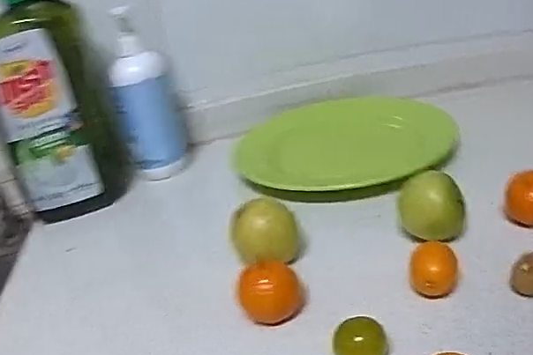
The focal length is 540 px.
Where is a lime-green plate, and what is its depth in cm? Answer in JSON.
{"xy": [356, 142], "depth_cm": 54.4}
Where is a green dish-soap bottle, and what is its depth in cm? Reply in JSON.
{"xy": [62, 134], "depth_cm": 46.5}
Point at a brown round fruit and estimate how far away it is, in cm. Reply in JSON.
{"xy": [532, 273], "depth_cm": 31.0}
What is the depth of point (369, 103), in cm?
59.8
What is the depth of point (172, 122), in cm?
53.5
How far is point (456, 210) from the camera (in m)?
0.364
